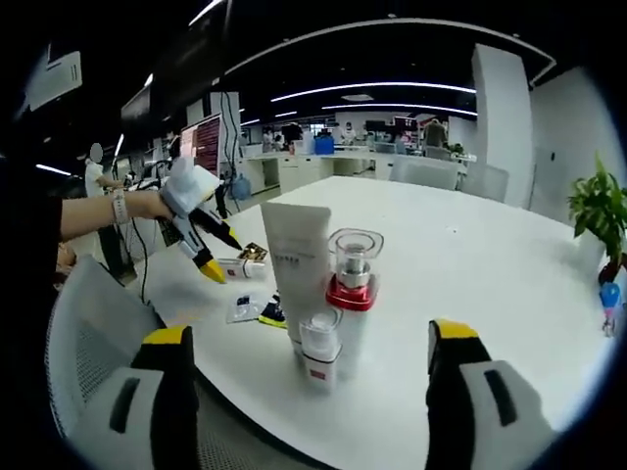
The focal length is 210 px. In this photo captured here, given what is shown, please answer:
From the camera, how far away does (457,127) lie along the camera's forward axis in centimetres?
363.0

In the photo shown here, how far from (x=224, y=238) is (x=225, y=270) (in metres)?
0.067

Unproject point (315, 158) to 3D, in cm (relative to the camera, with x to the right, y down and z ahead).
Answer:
(5.9, -101.9, 261.3)

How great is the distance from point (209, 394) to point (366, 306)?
8.44 inches

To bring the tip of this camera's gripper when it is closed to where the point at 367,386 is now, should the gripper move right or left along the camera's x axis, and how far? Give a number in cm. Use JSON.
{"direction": "right", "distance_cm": 5.1}

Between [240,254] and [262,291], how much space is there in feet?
0.414

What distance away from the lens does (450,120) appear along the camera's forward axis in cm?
368.3

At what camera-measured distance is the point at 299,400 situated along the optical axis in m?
0.166

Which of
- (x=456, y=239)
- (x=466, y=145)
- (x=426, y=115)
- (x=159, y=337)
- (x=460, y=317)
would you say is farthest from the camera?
(x=426, y=115)

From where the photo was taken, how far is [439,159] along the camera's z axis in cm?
279.8

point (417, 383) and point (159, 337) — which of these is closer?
point (159, 337)

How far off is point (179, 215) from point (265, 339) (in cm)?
21.7

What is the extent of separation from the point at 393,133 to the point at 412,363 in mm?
4780

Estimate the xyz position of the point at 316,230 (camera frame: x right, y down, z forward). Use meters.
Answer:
(0.004, -0.003, 0.145)

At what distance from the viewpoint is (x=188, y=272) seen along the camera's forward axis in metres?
0.394

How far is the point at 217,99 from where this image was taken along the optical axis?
3441mm

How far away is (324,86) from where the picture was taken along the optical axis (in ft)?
12.812

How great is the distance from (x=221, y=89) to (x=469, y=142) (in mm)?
5938

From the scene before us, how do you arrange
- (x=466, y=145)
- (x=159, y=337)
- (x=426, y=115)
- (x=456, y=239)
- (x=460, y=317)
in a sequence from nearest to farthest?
(x=159, y=337)
(x=460, y=317)
(x=456, y=239)
(x=466, y=145)
(x=426, y=115)

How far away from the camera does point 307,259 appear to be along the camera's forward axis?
0.514 ft

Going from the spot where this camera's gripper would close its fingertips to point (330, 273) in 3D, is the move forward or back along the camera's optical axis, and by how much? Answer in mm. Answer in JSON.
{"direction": "forward", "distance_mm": 33}

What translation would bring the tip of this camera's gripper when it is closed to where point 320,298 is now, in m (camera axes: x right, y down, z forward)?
(-0.004, -0.003, 0.037)

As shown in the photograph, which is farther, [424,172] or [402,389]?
[424,172]

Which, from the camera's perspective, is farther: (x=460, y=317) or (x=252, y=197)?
(x=252, y=197)

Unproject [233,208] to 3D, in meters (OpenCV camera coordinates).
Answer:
(-1.255, -0.430, 3.144)

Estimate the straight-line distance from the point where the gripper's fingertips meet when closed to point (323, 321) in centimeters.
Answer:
0.7

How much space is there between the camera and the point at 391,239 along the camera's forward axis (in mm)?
473
